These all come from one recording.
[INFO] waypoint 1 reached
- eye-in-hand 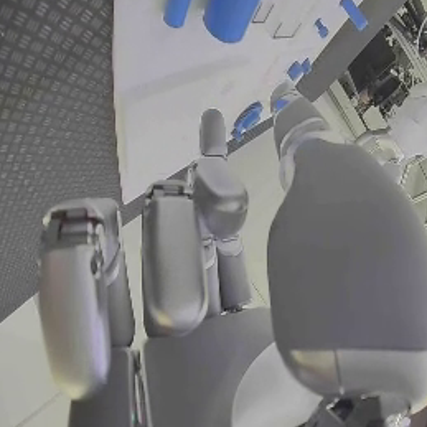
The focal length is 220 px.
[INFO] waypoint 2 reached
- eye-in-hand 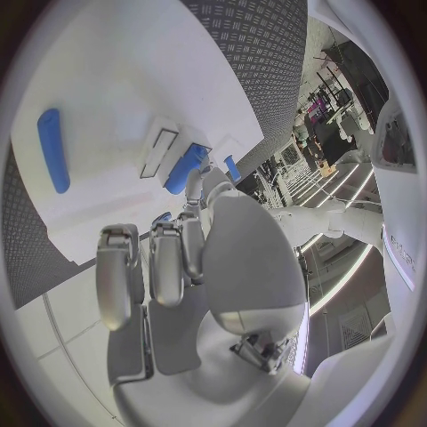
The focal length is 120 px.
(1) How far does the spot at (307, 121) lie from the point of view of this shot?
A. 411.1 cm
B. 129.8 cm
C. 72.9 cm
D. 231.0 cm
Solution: B. 129.8 cm
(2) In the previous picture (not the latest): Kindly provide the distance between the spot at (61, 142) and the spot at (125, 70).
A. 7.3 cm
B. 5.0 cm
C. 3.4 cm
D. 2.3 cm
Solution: A. 7.3 cm
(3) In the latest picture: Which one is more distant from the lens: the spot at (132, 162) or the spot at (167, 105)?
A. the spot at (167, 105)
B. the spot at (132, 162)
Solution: B. the spot at (132, 162)
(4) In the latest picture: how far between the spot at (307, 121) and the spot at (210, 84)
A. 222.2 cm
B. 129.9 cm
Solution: A. 222.2 cm
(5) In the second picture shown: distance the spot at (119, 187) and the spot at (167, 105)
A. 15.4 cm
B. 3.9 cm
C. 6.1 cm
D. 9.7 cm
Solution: D. 9.7 cm
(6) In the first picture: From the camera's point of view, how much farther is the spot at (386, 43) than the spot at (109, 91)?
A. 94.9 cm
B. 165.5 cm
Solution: A. 94.9 cm
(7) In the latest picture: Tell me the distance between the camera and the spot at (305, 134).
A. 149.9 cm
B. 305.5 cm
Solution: A. 149.9 cm
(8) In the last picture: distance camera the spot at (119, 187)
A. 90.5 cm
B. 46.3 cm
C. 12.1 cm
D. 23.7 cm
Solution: C. 12.1 cm
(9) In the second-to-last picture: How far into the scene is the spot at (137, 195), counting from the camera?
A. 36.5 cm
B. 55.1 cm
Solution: A. 36.5 cm
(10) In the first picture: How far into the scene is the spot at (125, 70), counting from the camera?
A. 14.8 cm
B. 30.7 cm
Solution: A. 14.8 cm
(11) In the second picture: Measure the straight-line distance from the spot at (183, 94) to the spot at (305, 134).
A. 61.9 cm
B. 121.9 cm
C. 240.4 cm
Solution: C. 240.4 cm
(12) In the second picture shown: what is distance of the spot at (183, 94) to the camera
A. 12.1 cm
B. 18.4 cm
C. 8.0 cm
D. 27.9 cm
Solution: C. 8.0 cm
